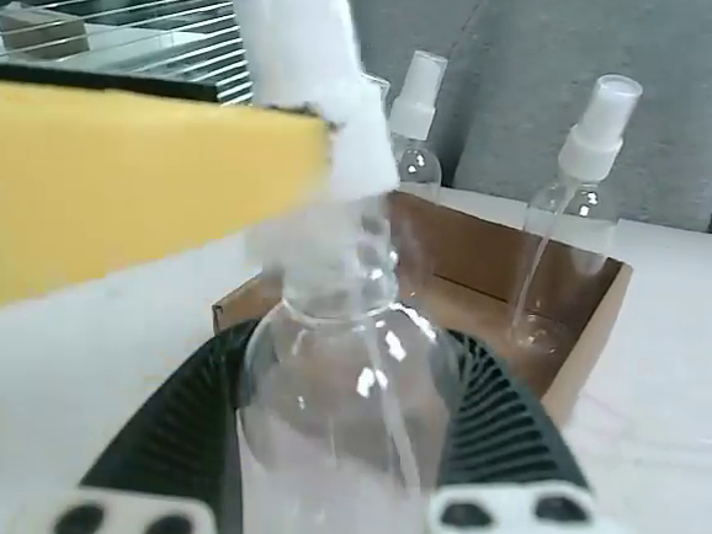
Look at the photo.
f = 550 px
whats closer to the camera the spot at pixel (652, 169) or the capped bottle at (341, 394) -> capped bottle at (341, 394)
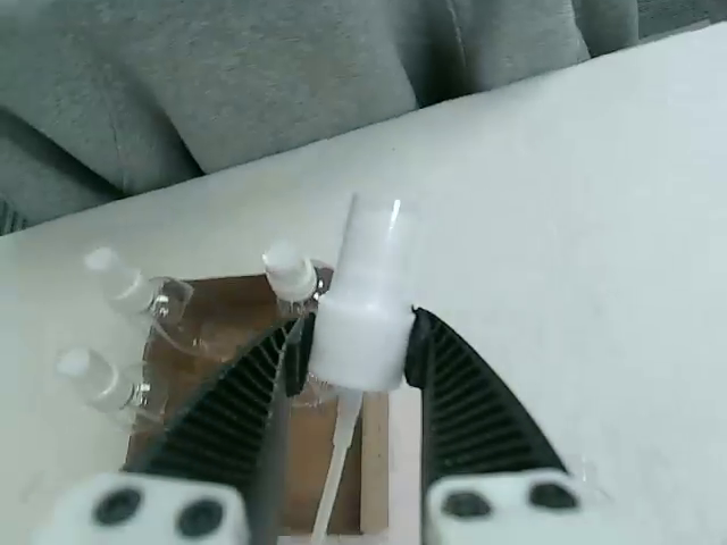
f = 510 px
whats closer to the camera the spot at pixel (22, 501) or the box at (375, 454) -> box at (375, 454)
